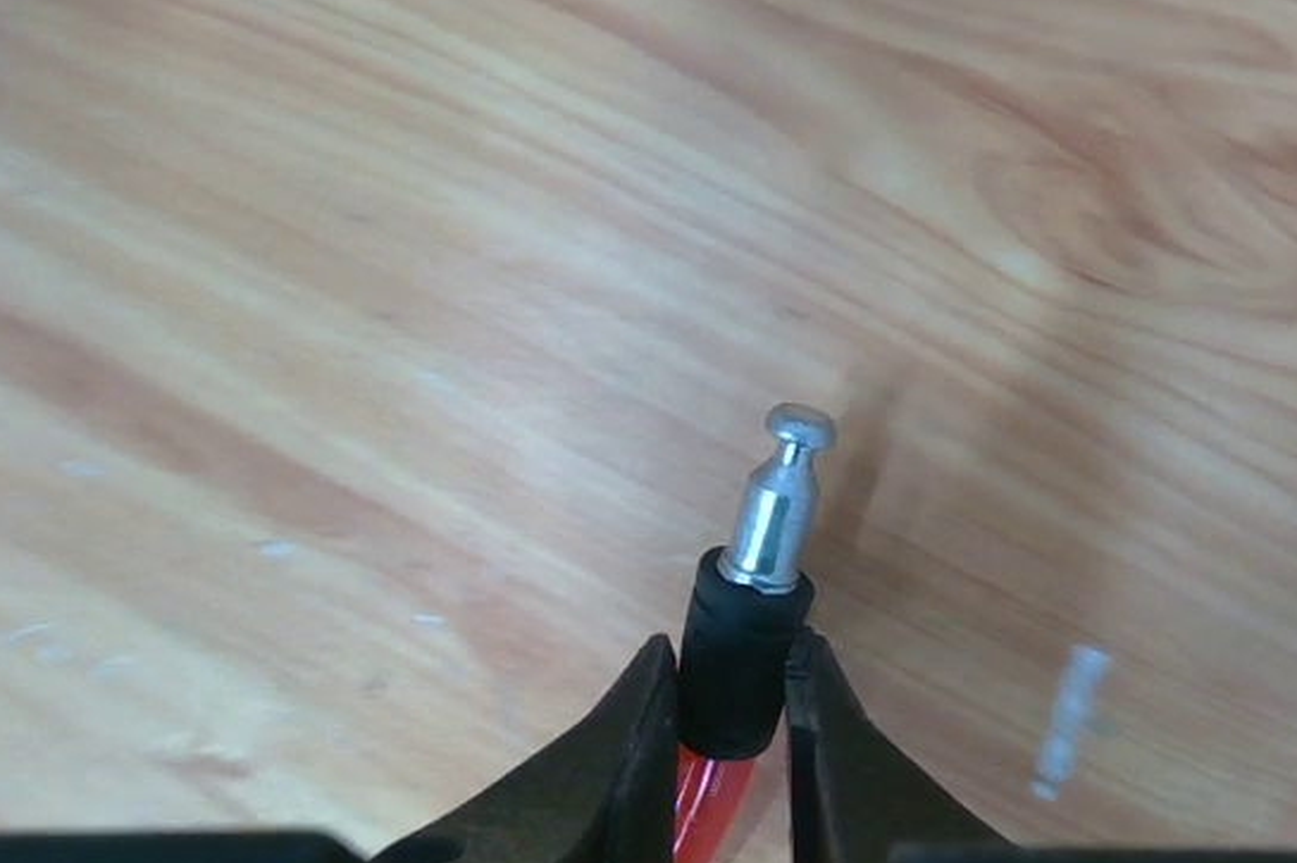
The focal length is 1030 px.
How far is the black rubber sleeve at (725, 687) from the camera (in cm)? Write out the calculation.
Actual size ≈ 2.5 cm
Edge pixels: (706, 756), (753, 591)
Apparent size = √((753 - 706)² + (756 - 591)²) = 172 px
Depth = focal length · actual size / apparent size = 1030 · 2.5 / 172 = 15.0 cm
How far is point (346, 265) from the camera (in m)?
0.156
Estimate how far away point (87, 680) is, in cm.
19.3
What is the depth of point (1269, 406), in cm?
13.3
